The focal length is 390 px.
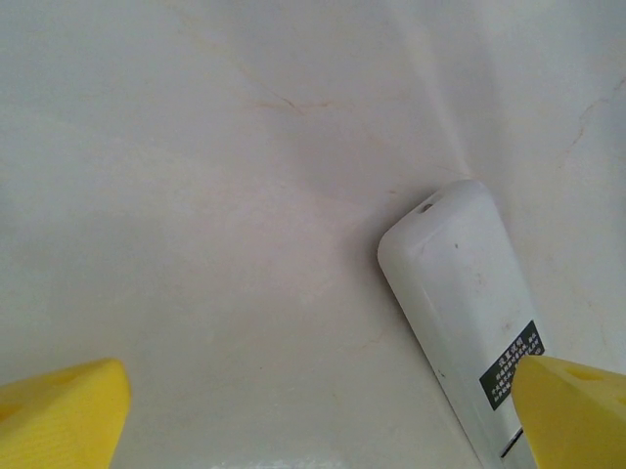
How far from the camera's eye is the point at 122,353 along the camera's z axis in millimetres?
105

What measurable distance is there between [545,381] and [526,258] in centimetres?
12.2

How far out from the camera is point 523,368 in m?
0.090

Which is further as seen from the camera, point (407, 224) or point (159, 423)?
point (407, 224)

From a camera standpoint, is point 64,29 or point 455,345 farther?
point 455,345

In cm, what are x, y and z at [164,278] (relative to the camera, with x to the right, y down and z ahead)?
(-4.3, 1.3, 11.1)

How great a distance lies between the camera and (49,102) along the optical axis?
99mm

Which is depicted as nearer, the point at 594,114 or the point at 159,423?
the point at 159,423

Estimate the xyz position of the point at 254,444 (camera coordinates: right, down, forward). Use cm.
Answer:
(-1.9, 6.7, 12.1)

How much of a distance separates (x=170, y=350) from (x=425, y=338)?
0.086m

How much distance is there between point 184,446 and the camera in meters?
0.112

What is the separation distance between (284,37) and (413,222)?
0.257ft

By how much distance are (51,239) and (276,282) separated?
0.064m

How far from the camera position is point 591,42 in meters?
0.225

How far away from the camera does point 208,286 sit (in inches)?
4.59

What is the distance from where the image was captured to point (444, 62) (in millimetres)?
167

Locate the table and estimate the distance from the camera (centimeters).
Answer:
(197,176), 11.6 centimeters

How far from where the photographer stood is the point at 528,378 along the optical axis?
8.8cm
